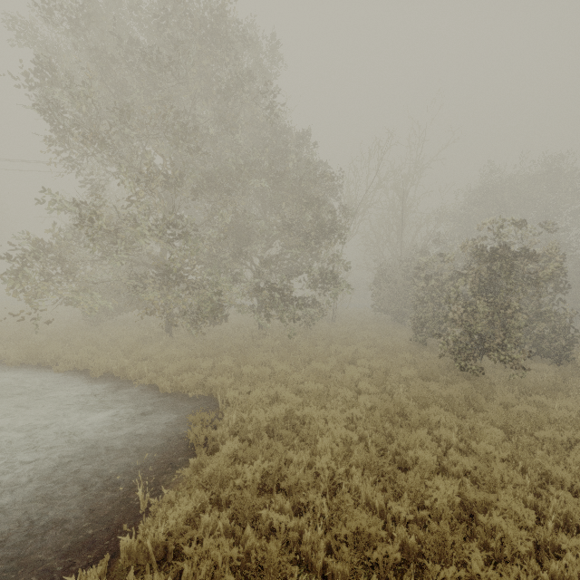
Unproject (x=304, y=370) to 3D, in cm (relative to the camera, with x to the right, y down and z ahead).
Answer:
(58, 313, 1132)

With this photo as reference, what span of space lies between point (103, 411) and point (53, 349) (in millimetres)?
5761

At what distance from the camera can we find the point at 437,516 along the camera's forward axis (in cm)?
445

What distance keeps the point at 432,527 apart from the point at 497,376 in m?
9.27

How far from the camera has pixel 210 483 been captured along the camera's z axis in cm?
495

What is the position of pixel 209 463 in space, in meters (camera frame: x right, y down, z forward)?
(-1.36, 2.95, 4.93)

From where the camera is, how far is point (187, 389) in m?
9.36

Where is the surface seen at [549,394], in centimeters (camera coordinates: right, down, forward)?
(825, 332, 921)

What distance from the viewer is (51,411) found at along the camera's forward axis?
7895 millimetres

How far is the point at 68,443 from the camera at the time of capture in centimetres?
645

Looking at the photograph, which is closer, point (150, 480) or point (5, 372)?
point (150, 480)

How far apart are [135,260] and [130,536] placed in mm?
12725

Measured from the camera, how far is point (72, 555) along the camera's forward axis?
12.6 feet

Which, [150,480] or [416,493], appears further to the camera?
[150,480]

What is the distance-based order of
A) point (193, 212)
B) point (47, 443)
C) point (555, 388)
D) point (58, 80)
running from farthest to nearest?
point (193, 212) → point (555, 388) → point (58, 80) → point (47, 443)

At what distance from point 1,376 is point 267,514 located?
11.4 m

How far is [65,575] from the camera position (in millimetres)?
3598

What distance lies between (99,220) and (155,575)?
809cm

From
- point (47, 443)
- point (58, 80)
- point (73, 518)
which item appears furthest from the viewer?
point (58, 80)

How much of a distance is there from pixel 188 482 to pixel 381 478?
3511 mm

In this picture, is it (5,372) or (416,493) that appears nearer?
(416,493)

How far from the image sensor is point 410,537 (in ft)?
13.4

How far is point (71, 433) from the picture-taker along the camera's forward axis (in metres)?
6.86
